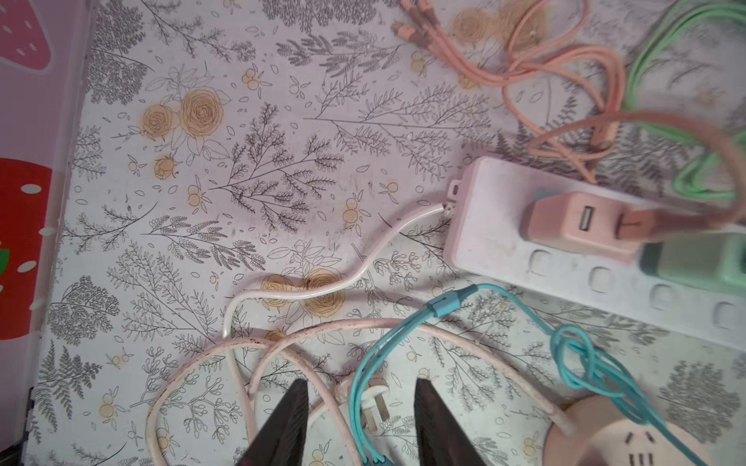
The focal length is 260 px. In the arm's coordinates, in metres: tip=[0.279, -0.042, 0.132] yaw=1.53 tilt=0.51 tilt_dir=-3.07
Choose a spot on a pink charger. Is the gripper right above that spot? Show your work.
Pink charger: at (581, 224)
Where the gripper would land: (367, 318)
Offset right in the picture ≈ 0.116 m
Offset up in the picture ≈ 0.063 m
Picture right, in the arm's axes = (cos(yaw), sin(yaw)) = (cos(1.53), sin(1.53)) = (0.041, 0.999)
Picture up, in the arm's axes = (-sin(yaw), cos(yaw)) = (-0.999, 0.041)
Move = offset right · picture right + offset up · picture up = 0.116 · (0.041, 0.999) + 0.063 · (-0.999, 0.041) = (-0.058, 0.118) m
Goal = tip + move = (0.279, -0.042) + (-0.058, 0.118) = (0.221, 0.076) m
Length of the move = √((-0.058)² + 0.118²) = 0.131 m
Lined up (within 0.02 m)? 0.131 ≥ 0.02, so no
